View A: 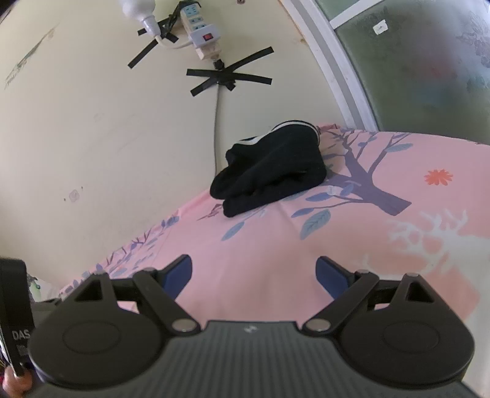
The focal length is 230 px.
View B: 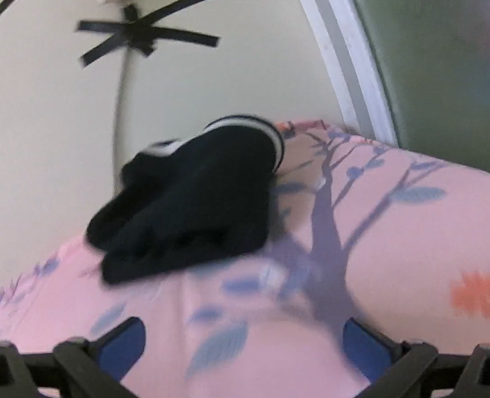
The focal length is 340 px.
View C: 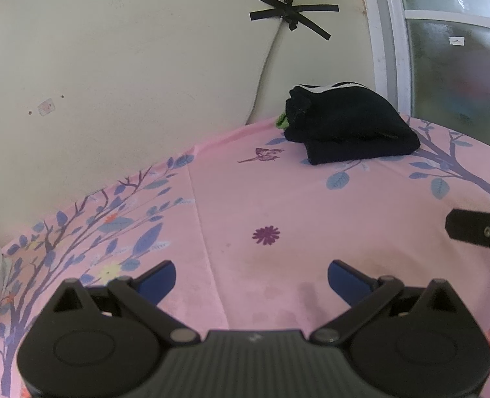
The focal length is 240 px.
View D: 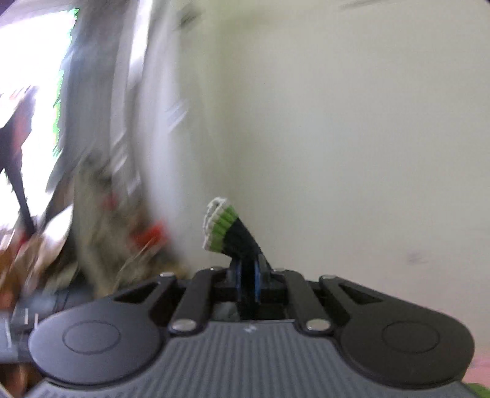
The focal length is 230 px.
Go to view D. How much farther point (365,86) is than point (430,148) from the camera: 0.052 m.
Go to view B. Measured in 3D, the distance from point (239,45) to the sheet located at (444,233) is 0.411 m.
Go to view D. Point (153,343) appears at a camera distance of 0.045 m.
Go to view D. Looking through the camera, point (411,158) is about 0.293 m away.
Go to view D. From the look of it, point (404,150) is 0.299 m from the camera.
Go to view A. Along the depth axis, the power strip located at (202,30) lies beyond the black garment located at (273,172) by 0.054 m.
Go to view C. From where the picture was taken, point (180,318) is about 0.169 m away.
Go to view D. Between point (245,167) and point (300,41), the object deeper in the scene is point (245,167).
